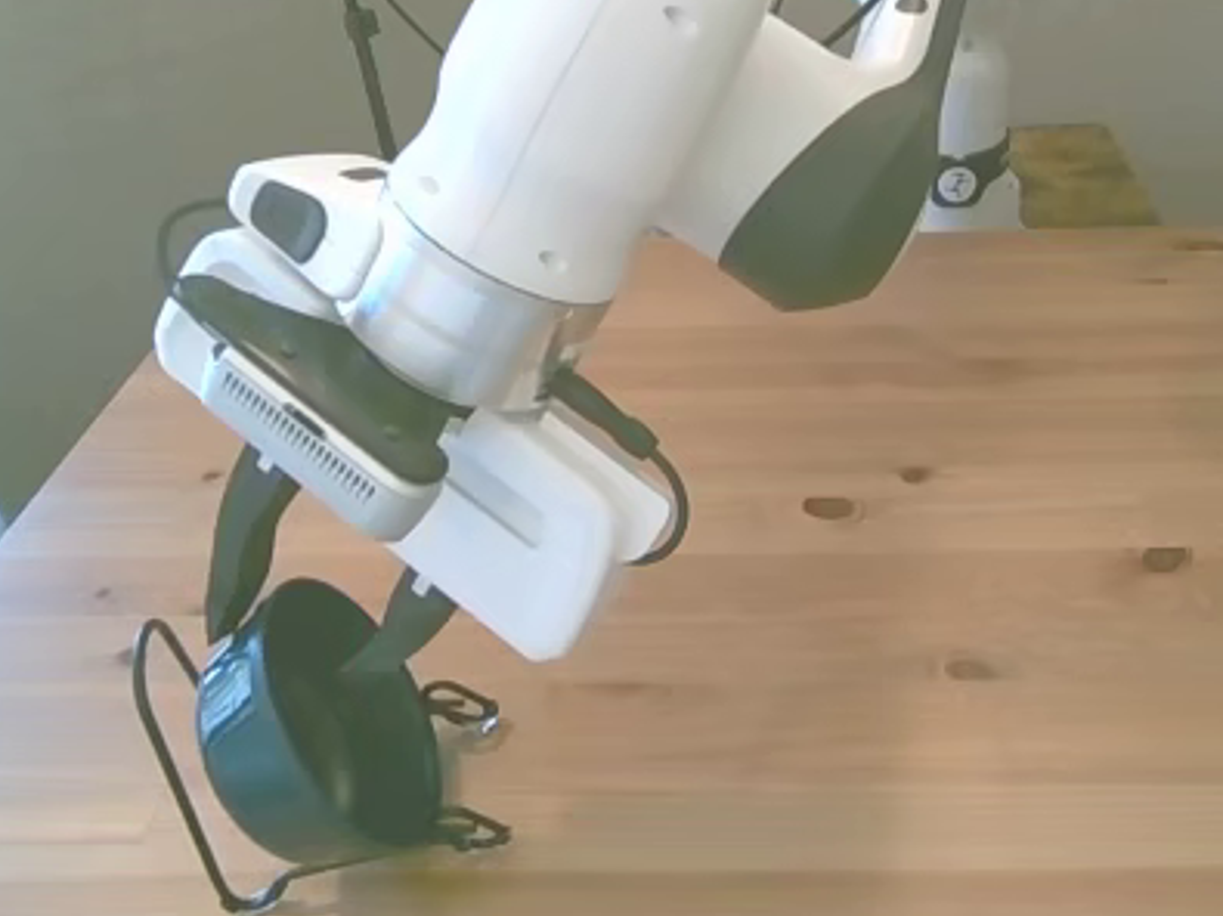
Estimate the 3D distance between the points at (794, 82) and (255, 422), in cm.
23.5
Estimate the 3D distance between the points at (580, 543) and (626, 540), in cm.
1.8
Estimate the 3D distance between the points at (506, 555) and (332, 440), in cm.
7.8
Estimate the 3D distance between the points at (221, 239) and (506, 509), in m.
0.14
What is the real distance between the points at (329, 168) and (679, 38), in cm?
15.5
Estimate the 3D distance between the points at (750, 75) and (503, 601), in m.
0.21
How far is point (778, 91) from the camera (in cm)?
44.3
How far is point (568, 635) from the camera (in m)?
0.42
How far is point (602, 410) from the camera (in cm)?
41.7
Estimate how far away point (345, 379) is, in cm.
43.4
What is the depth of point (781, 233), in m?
0.45
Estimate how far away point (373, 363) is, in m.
0.41
